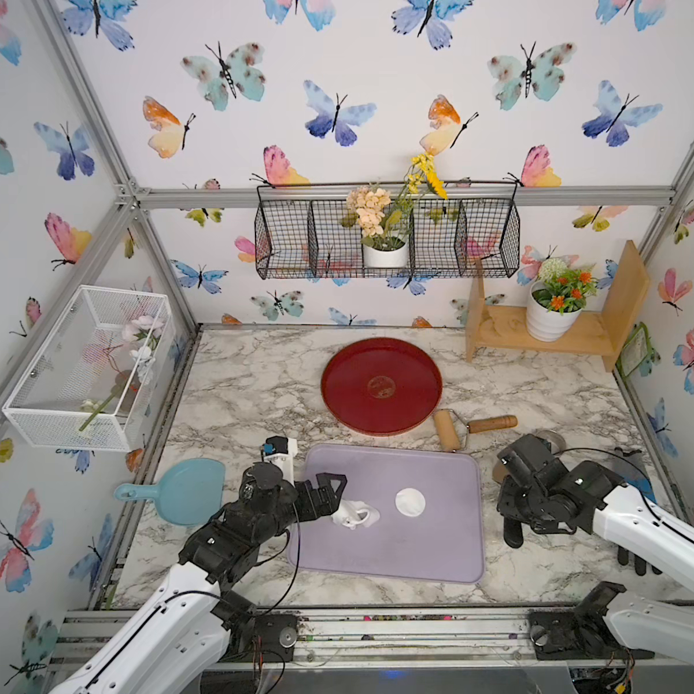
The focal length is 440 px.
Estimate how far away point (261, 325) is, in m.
1.266
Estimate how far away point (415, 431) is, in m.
1.021
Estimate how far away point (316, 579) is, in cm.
81.9
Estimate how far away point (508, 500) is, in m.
0.733
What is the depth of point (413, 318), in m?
1.247
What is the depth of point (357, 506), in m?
0.893
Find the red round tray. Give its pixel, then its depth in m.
(379, 386), 1.105 m
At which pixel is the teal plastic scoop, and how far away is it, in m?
(185, 492), 0.921 m
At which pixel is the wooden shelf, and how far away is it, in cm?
(505, 329), 113.0 cm
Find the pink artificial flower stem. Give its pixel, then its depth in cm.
(147, 327), 77.2 cm
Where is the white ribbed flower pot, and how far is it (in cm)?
(543, 325), 105.9 cm
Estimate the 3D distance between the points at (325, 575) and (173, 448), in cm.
45.3
